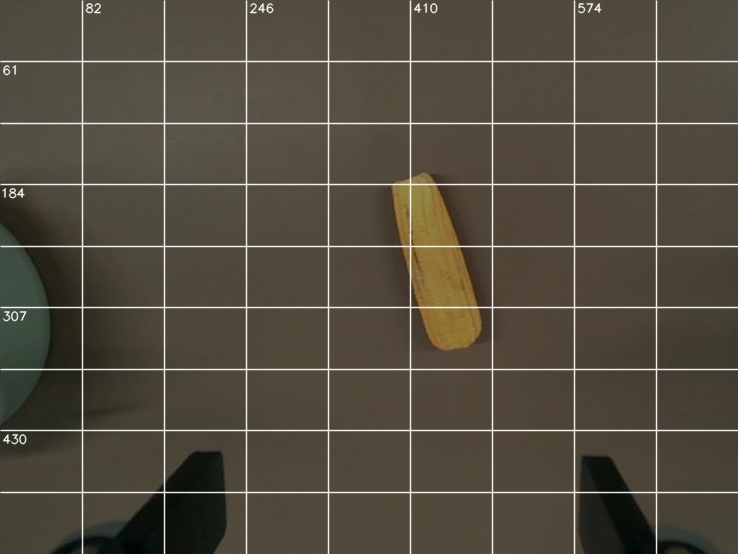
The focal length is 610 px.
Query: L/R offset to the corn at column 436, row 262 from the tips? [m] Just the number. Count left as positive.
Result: -0.005
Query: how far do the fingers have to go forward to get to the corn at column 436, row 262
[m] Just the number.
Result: 0.350
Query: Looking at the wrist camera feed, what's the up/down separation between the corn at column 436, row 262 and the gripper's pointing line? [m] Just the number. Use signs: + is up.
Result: +0.009
